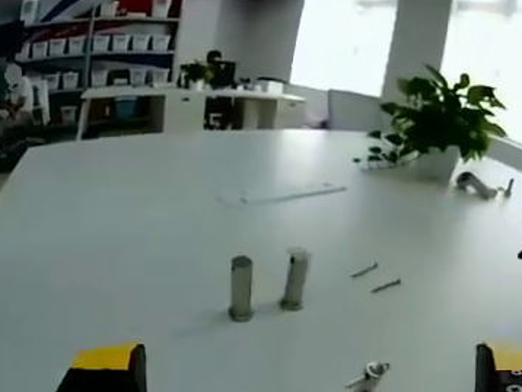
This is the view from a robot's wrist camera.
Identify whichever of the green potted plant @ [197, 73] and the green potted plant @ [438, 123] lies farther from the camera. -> green potted plant @ [197, 73]
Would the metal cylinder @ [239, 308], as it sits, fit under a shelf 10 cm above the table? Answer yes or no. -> Yes.
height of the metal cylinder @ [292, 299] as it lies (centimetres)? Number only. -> 6.5
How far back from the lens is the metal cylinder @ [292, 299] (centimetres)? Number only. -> 31.4
